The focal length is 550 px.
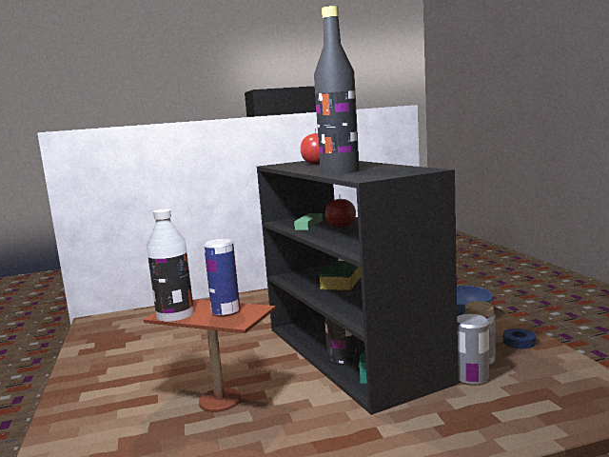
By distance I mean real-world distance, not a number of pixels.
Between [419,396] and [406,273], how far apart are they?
9.53 inches

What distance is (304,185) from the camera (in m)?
1.356

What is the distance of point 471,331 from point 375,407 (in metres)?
0.228

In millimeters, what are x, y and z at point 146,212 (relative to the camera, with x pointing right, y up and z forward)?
(-456, 45, 1592)

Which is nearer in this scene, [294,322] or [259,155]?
[294,322]

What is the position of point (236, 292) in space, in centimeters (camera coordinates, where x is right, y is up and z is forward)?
(-12.4, -11.7, 100.5)

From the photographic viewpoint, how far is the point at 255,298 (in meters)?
1.642

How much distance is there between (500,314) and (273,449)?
0.740 meters

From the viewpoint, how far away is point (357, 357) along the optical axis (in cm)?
116.0

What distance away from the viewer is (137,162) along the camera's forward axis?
61.45 inches

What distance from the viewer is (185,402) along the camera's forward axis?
1.072 meters

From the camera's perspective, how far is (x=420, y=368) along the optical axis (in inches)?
39.69

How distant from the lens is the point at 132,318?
1554mm

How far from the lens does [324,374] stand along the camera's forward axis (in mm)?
1133

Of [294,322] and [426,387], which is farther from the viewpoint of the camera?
[294,322]

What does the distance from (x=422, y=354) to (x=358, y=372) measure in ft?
0.545

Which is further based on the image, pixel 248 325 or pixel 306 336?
pixel 306 336
